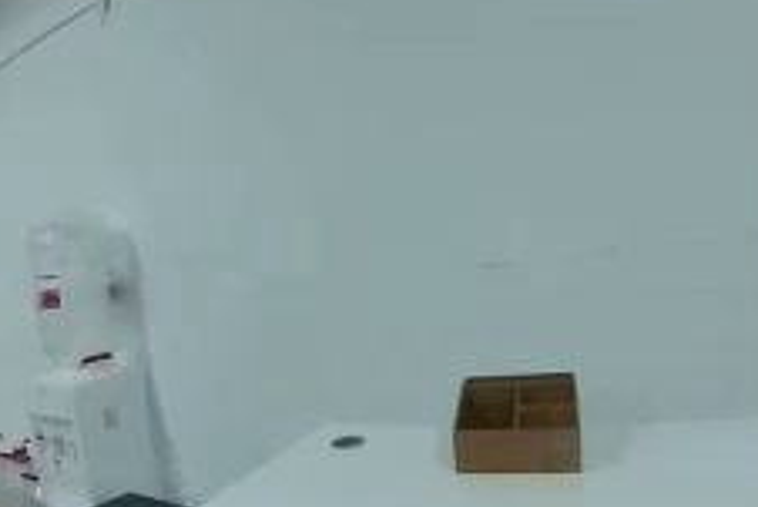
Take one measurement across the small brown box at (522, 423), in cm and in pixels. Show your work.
Actual span ≈ 20.4 cm
Edges: (457, 423), (578, 423)
Apparent span = 578 - 457 = 121 px
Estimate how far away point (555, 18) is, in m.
1.064
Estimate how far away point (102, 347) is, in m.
1.506
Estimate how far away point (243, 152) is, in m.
1.399
